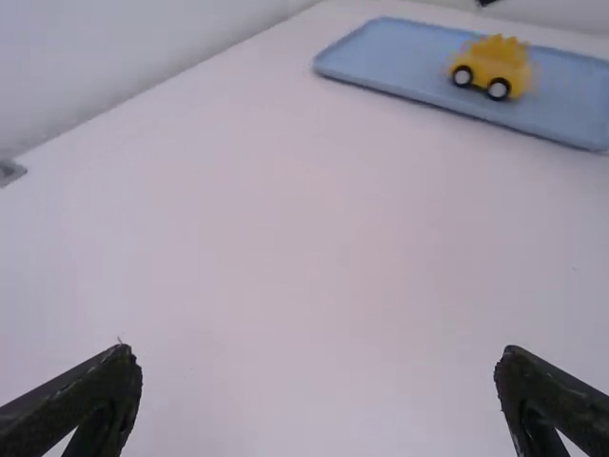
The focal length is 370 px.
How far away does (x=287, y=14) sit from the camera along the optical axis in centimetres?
67.8

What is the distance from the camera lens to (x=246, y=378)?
0.709ft

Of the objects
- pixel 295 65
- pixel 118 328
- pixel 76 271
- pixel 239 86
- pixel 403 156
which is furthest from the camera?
pixel 295 65

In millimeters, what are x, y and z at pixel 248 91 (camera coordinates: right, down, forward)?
(-79, -173, 458)

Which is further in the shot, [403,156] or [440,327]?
[403,156]

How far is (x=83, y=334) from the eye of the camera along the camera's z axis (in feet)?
0.754

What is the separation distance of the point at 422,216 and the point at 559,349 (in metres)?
0.137

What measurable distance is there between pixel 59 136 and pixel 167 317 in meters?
0.265

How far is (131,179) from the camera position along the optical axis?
33.4 centimetres

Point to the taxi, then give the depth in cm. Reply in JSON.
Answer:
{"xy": [495, 67], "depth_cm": 45.2}

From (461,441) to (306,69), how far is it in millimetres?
469

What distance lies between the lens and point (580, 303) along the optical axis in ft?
0.861

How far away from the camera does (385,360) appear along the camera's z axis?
22.7 centimetres

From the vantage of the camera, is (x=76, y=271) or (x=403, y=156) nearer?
(x=76, y=271)

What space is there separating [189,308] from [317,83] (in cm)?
35.1

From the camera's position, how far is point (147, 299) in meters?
0.249

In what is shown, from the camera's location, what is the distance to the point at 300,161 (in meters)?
0.363

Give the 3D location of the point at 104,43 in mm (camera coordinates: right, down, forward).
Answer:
(-234, -212, 413)
